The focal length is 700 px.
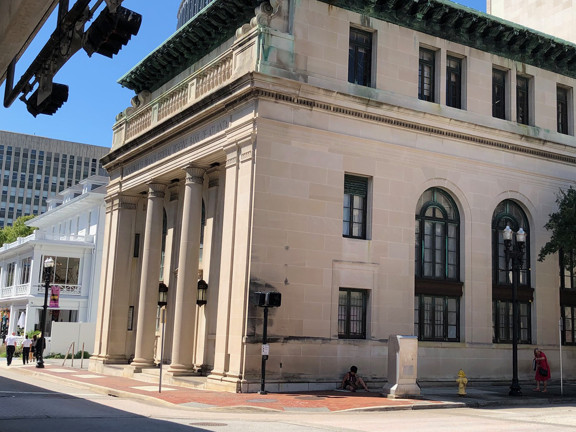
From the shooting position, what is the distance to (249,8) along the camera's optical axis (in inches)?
1023

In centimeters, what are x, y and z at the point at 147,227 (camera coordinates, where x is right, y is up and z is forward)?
(-598, -48, 3029)

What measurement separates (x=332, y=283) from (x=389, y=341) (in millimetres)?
2862

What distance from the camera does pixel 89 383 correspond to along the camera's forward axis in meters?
25.0

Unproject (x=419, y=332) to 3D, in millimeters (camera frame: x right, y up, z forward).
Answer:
(4905, -4329, 25881)

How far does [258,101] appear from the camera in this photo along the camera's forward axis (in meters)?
23.0

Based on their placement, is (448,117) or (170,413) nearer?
(170,413)

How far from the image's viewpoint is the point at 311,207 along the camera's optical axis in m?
23.7

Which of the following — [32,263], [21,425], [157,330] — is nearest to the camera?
[21,425]

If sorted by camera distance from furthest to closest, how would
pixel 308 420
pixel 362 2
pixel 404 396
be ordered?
1. pixel 362 2
2. pixel 404 396
3. pixel 308 420

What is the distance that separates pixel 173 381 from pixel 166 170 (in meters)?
8.81

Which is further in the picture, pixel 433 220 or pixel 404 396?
pixel 433 220

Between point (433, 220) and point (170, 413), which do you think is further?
point (433, 220)

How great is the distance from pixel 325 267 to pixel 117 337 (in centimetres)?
1315

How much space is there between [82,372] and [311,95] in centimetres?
1729

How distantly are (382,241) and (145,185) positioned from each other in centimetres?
1195

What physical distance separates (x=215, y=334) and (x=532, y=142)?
50.2ft

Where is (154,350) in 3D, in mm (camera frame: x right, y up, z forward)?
(-5960, -6013, 31882)

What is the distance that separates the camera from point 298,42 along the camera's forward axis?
24.1 meters

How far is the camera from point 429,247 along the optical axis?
87.3 feet

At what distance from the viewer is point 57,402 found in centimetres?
1861

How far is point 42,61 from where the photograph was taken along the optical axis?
39.1 ft

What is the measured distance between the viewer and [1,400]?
1848cm
